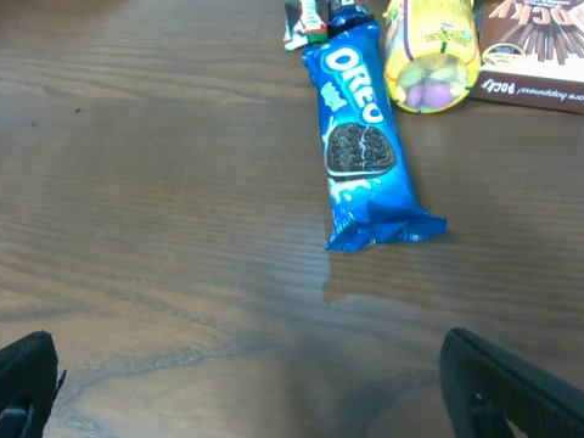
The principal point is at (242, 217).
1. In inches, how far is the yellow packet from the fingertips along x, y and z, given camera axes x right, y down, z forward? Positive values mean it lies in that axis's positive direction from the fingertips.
(4.5, -5.1, 5.6)
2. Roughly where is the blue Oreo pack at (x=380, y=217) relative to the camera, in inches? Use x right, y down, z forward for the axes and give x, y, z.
(2.7, 0.0, 7.7)
